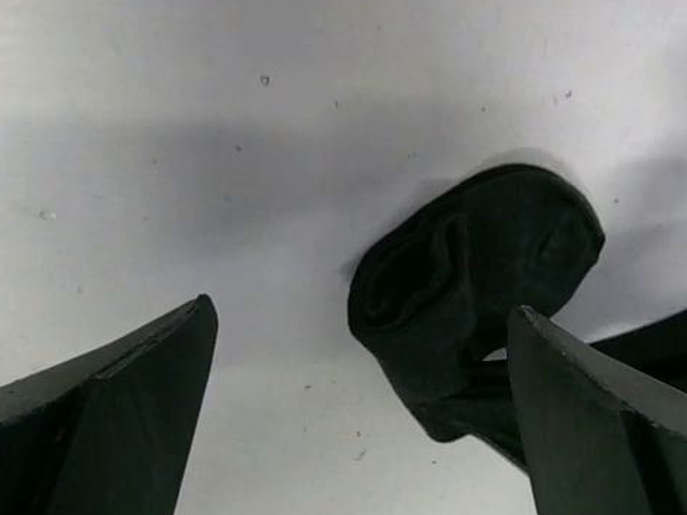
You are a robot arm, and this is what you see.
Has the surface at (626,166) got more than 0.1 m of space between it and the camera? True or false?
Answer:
True
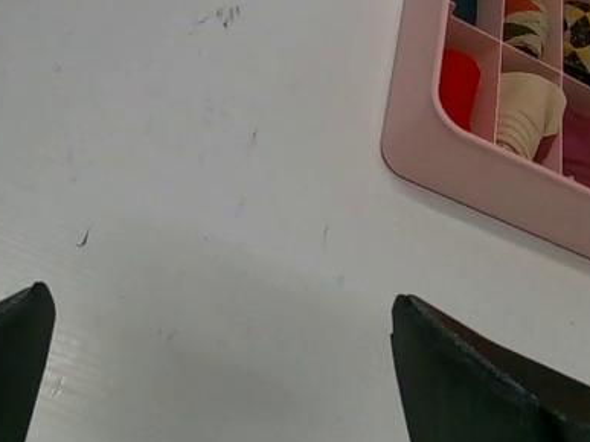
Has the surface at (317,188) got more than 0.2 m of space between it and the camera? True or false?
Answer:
True
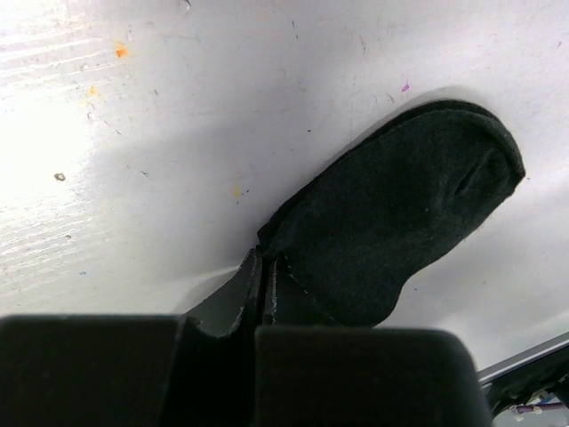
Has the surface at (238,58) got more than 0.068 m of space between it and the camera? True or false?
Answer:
True
